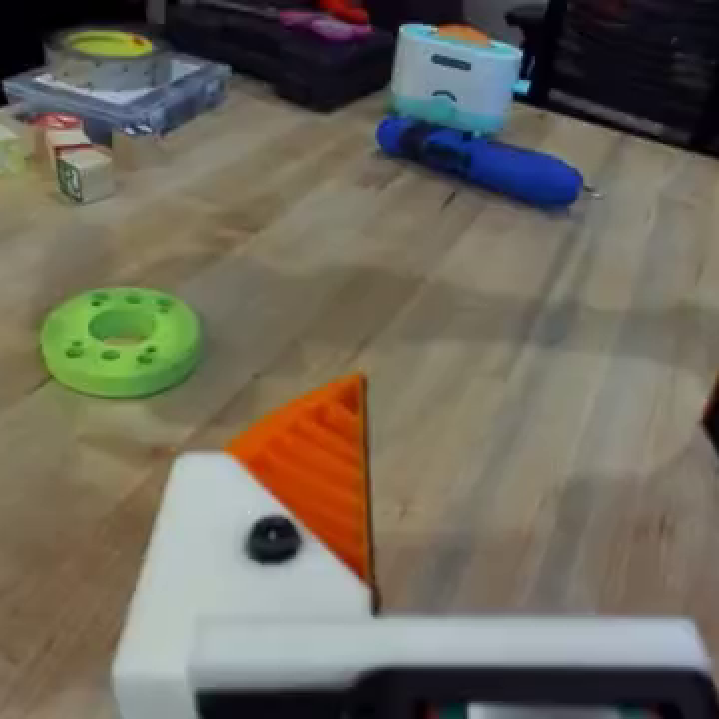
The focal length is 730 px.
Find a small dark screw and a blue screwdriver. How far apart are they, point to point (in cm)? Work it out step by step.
Small dark screw: pixel (276, 536), depth ≈ 13.5 cm
Blue screwdriver: pixel (528, 176), depth ≈ 66.8 cm
Offset across the image ≈ 26.2 cm
Depth offset = 66.8 - 13.5 = 53.3 cm
Distance = sqrt(offset across the image^2 + depth offset^2) = sqrt(26.2^2 + 53.3^2) = 59.4 cm
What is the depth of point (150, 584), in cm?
12.9
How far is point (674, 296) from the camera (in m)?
0.588
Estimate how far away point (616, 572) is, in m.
0.358
